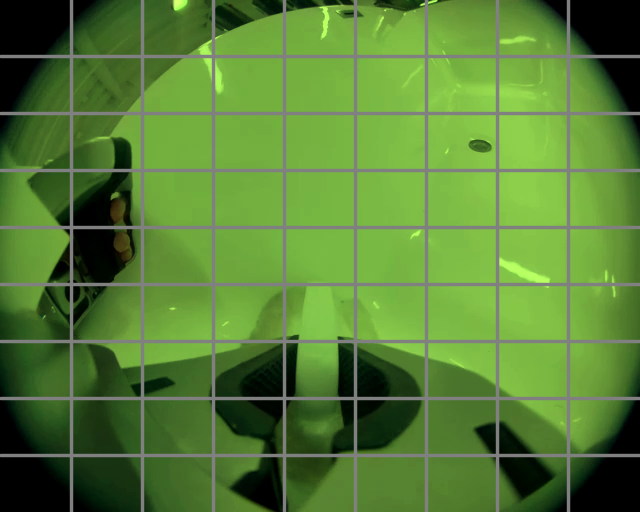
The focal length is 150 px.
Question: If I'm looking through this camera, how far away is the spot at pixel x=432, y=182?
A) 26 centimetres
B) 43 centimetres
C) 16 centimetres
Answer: A

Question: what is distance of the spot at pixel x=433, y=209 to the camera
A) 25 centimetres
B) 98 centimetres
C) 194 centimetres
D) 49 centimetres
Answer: A

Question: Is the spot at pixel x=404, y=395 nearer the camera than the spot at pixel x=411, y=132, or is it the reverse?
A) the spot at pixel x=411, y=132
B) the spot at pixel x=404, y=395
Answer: B

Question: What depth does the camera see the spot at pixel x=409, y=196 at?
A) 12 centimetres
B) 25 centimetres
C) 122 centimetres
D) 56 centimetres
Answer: B

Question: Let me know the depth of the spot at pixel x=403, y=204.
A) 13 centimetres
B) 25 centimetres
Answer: B

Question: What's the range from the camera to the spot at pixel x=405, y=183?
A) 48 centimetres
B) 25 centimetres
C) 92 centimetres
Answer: B

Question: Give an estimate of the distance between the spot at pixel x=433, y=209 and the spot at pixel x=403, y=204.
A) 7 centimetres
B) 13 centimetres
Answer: A

